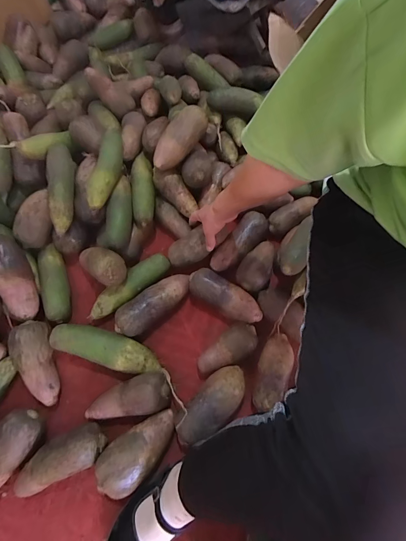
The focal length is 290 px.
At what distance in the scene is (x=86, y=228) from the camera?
2.285 feet

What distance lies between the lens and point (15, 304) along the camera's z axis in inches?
23.99

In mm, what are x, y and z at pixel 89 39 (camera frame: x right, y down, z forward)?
(-399, -818, 1032)

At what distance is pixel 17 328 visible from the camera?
592 mm

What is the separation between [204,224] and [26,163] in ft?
1.508

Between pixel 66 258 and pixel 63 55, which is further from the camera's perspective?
pixel 63 55

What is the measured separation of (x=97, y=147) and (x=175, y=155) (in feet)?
0.627

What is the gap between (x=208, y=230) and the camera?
58.9 centimetres

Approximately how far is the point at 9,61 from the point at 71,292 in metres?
0.737

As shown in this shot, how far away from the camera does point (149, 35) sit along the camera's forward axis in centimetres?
104.0

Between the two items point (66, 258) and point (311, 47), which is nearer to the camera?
point (311, 47)

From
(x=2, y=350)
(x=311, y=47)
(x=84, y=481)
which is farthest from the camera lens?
(x=2, y=350)

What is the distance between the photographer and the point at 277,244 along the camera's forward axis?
0.725 m

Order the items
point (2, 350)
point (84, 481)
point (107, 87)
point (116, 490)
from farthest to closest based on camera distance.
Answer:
point (107, 87), point (2, 350), point (84, 481), point (116, 490)

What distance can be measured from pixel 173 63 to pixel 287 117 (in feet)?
2.861

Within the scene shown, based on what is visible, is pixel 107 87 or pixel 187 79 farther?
pixel 187 79

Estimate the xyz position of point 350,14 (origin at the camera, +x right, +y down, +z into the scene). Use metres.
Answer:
(0.088, -0.153, 0.170)

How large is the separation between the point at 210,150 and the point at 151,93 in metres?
0.217

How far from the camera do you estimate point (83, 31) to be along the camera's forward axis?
1067mm

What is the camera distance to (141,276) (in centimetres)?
64.7

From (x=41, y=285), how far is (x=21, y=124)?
37.5cm

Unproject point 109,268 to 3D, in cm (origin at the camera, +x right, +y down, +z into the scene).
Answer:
(-18.7, -0.5, 59.0)

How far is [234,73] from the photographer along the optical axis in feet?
2.825
